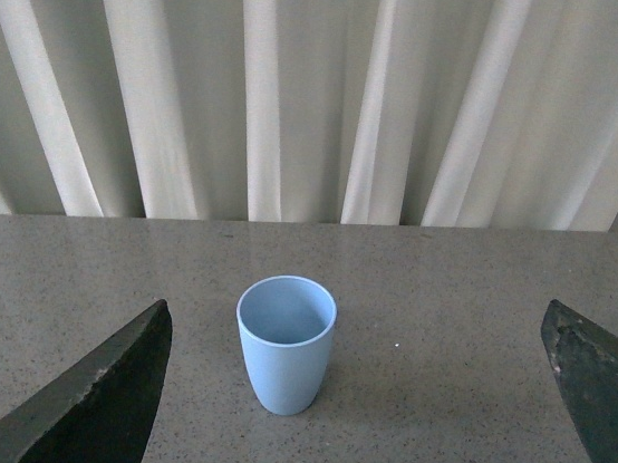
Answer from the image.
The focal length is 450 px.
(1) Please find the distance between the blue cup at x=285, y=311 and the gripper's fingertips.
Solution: ~30.2 centimetres
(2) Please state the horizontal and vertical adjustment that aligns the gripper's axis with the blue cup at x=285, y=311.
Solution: left by 3.1 centimetres, down by 19.8 centimetres
